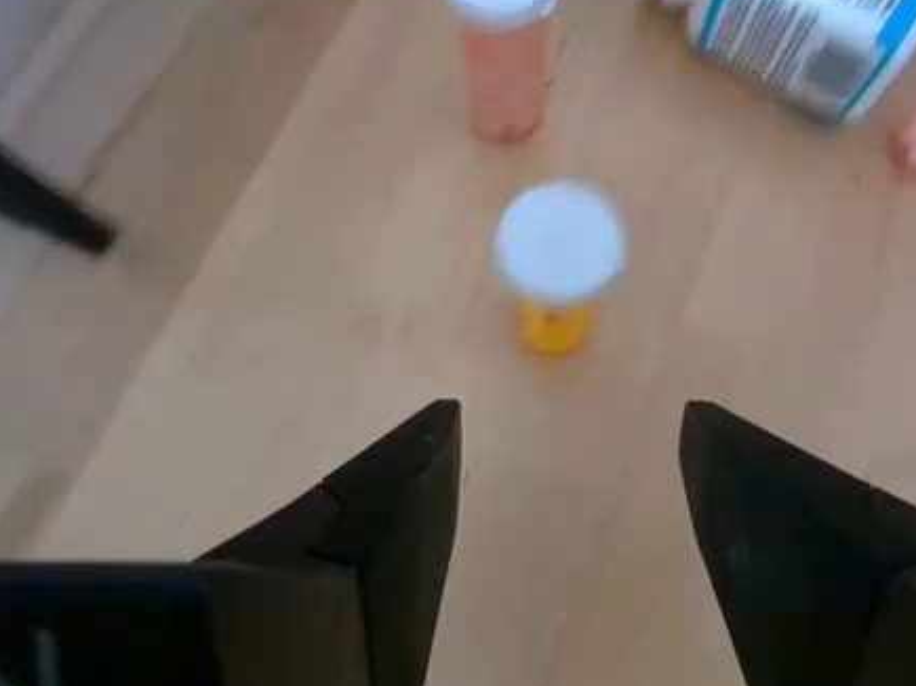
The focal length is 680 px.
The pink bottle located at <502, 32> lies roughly 104 millimeters from the fingertips.
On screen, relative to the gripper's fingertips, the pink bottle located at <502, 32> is higher.
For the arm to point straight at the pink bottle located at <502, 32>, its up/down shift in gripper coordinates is 66 millimeters up.
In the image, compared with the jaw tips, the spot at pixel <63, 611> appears lower.
